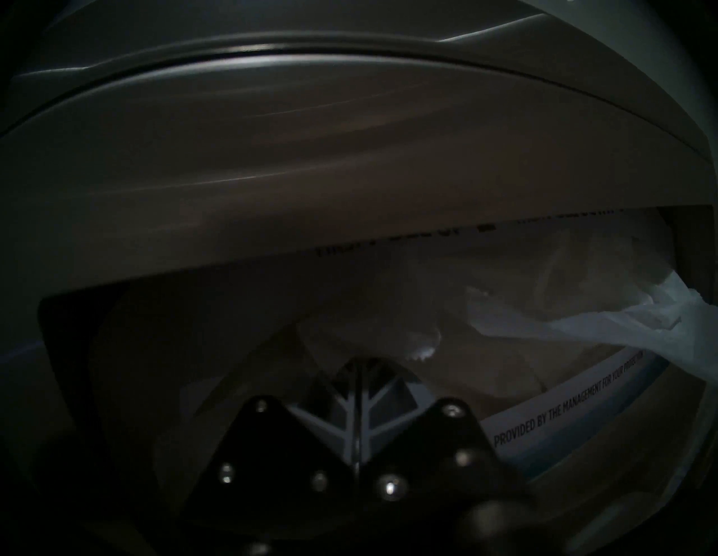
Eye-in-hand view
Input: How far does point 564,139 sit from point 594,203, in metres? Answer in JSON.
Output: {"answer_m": 0.019}
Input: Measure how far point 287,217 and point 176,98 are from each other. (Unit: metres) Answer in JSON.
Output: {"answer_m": 0.025}
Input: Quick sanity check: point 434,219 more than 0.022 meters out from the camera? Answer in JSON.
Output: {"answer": true}
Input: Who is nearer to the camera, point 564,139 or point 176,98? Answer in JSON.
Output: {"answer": "point 176,98"}
